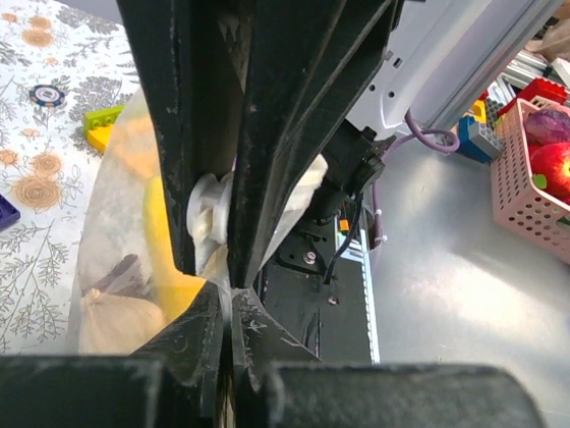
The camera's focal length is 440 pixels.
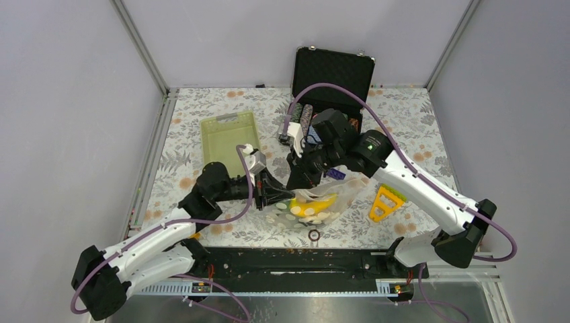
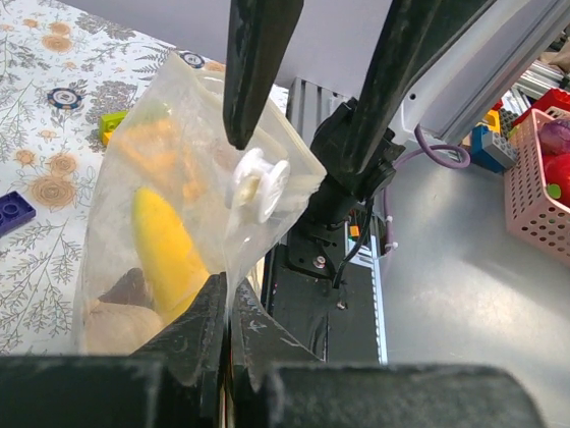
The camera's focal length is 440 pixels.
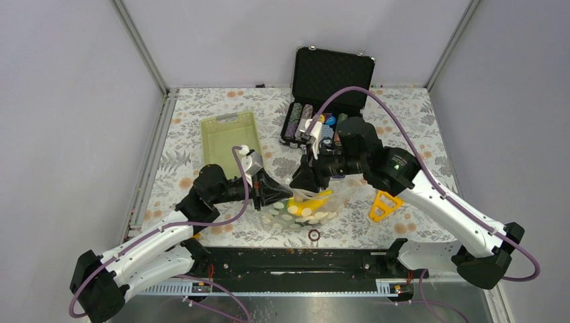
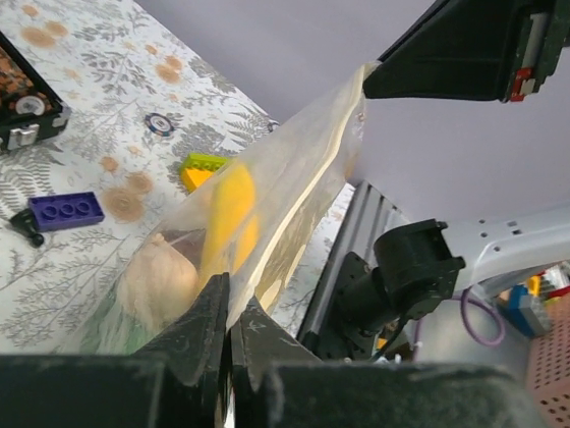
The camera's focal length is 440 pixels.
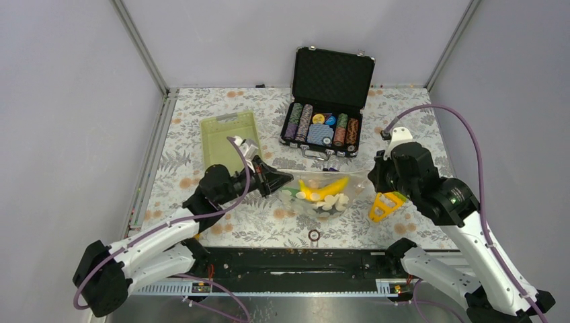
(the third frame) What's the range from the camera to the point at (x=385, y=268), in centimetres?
54.7

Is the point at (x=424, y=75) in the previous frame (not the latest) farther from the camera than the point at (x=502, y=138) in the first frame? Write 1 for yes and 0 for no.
0

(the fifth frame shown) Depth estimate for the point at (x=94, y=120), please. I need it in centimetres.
49.6

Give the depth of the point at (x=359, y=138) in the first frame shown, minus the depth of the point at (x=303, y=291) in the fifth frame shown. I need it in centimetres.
-10.2

